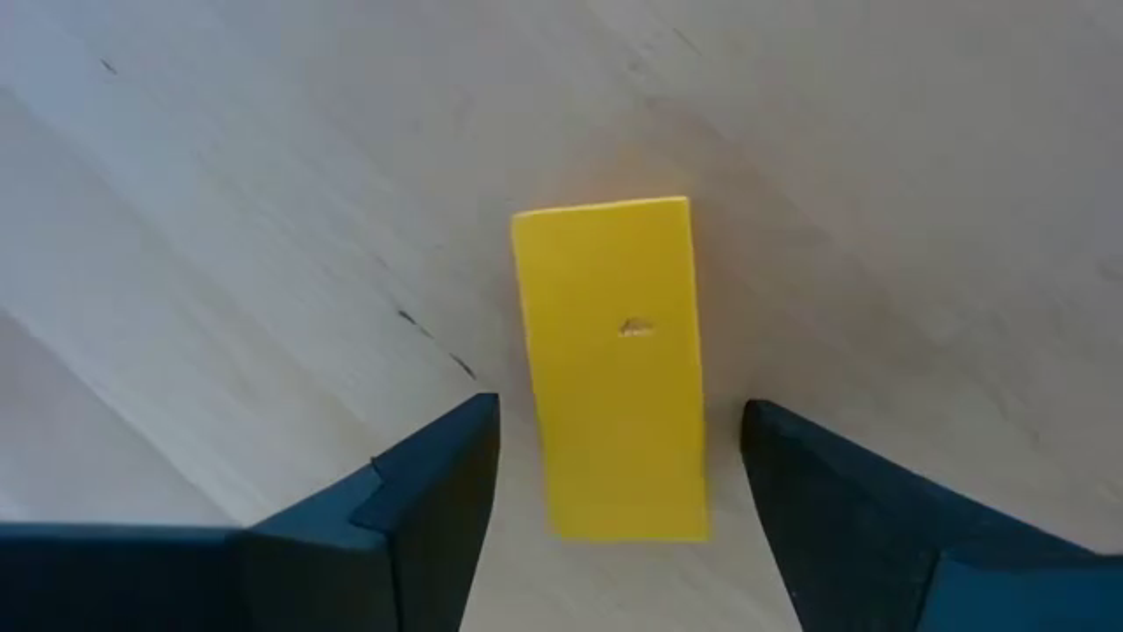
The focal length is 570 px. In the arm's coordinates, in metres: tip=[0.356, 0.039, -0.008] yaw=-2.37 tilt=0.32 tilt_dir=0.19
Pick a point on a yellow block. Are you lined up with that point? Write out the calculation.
Yellow block: pixel (602, 253)
Spot straight below the gripper: (619, 421)
Gap right in the picture ~ 0.000 m
Gap up in the picture ~ 0.033 m
Picture right, in the arm's axes = (cos(yaw), sin(yaw)) = (cos(-2.37), sin(-2.37)) = (-0.717, -0.697)
Picture up, in the arm's axes = (-sin(yaw), cos(yaw)) = (0.697, -0.717)
Move = gap right * picture right + gap up * picture up = 0.000 * (-0.717, -0.697) + 0.033 * (0.697, -0.717) = (0.023, -0.024) m
Goal = tip + move = (0.356, 0.039) + (0.023, -0.024) = (0.379, 0.015) m
Distance to move = sqrt(0.023**2 + (-0.024)**2) = 0.033 m
Lined up (within 0.02 m)? 0.033 >= 0.02, so no
